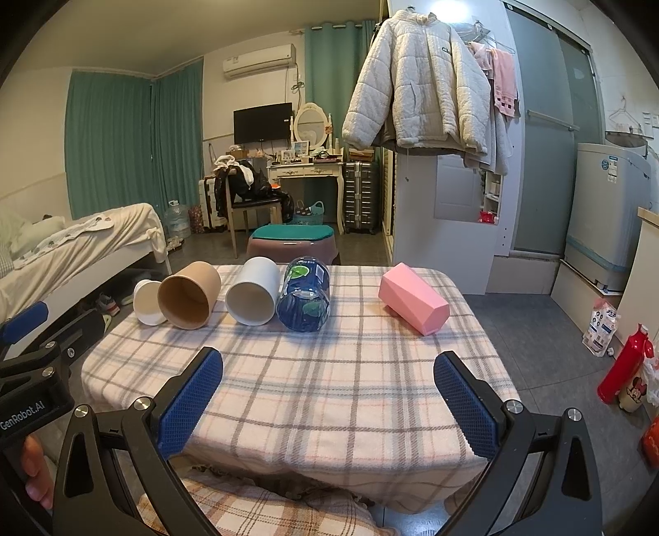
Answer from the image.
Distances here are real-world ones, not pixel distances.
> What's the as-the-crow-flies distance from point x=169, y=133 to point x=282, y=100? Use a full sentence.
Point x=169, y=133 and point x=282, y=100 sit about 1.79m from each other.
> Estimate the camera's range to point x=282, y=100. Use a full sentence.
The range from the camera to point x=282, y=100 is 2.34m.
> Of point x=159, y=189 and point x=428, y=103, which has the smaller depth? Use a full sentence.
Between point x=159, y=189 and point x=428, y=103, the lens is nearest to point x=428, y=103.
> which one closer to camera, point x=169, y=133 or point x=186, y=309? Use a full sentence.
In the comparison between point x=169, y=133 and point x=186, y=309, the closer to the camera is point x=186, y=309.
> Quick one: depth of point x=243, y=93? Use a full sentence.
The camera sees point x=243, y=93 at a depth of 2.34m.
> For this image, determine the depth of point x=163, y=129. Use a full sentence.
The distance between the lens and point x=163, y=129 is 2.65m.
